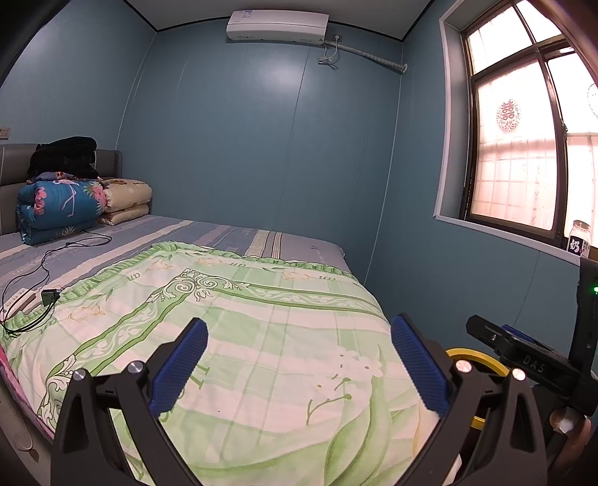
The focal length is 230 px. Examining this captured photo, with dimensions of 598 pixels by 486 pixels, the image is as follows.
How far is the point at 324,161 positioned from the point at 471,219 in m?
1.21

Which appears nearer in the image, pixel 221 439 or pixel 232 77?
pixel 221 439

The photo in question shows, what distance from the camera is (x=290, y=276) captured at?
0.85m

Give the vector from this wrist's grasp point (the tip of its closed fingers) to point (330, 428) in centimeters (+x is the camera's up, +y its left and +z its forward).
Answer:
(-23.2, -4.9, 14.5)

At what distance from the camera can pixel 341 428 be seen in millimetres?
276

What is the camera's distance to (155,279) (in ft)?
2.12

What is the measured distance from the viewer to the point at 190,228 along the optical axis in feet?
5.11

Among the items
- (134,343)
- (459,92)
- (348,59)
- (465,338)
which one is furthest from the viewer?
(348,59)

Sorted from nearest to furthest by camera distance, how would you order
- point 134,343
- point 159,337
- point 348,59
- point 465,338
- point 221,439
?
point 221,439, point 134,343, point 159,337, point 465,338, point 348,59

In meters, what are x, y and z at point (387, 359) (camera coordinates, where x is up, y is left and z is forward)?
(-0.235, -0.199, 0.449)

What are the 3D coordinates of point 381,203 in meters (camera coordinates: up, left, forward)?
(0.426, -0.696, 1.815)

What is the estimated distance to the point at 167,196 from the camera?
1.82m

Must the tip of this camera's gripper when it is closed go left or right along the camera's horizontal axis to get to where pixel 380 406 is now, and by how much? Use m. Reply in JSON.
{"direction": "right", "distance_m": 0.142}

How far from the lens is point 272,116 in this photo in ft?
5.41

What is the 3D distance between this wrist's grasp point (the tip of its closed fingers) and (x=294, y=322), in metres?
0.47

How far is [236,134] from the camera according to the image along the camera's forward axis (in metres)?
1.69

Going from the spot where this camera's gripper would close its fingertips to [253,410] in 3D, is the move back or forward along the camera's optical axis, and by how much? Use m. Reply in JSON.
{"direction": "forward", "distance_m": 0.163}

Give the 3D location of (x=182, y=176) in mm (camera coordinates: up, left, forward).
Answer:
(693, 1032, 1775)

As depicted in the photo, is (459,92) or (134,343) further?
(459,92)

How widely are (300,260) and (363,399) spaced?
0.93 metres

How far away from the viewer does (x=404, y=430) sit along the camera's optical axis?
0.857 feet

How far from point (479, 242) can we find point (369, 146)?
4.363 ft

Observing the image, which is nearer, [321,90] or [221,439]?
[221,439]

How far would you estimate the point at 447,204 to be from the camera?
3.297ft

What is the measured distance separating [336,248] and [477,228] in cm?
109.0

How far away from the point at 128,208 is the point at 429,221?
2.11 metres

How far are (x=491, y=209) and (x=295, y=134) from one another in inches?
59.36
